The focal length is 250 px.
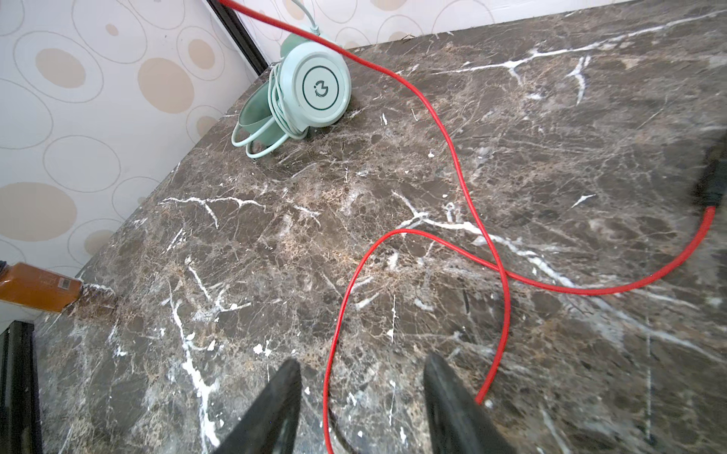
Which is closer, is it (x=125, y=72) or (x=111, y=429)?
(x=111, y=429)

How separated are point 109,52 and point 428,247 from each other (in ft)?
2.31

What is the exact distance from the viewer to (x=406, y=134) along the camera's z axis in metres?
0.31

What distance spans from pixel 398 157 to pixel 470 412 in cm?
26.1

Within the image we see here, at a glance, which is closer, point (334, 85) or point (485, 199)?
point (485, 199)

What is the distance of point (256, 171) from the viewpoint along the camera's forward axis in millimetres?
413

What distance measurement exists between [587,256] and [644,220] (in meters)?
0.04

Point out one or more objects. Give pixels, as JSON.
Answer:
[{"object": "thin red cable", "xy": [401, 232]}]

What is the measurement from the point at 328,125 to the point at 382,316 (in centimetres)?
29.2

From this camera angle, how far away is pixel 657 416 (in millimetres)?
126

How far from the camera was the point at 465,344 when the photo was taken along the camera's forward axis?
0.17m

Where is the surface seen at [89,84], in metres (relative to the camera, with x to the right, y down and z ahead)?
(-0.525, -0.250, 0.489)

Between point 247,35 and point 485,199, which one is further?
point 247,35

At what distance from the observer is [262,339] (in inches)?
9.54

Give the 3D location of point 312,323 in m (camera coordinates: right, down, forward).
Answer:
(-0.046, 0.084, 0.230)

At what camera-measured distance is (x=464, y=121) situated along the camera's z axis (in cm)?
28.5

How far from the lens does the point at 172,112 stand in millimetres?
596

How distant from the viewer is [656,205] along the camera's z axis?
0.17 m
